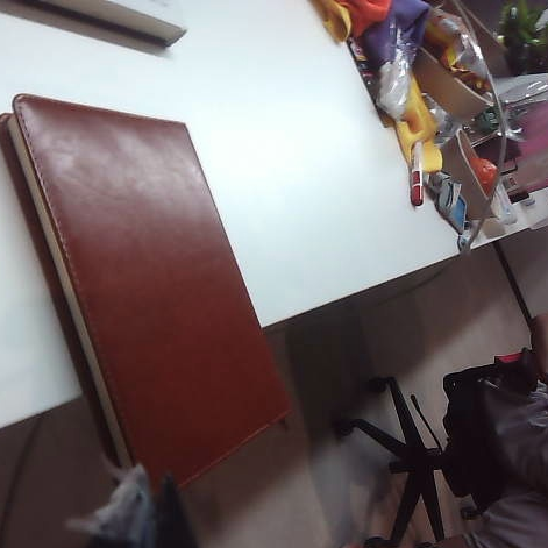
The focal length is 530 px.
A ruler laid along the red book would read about twenty-one centimetres.
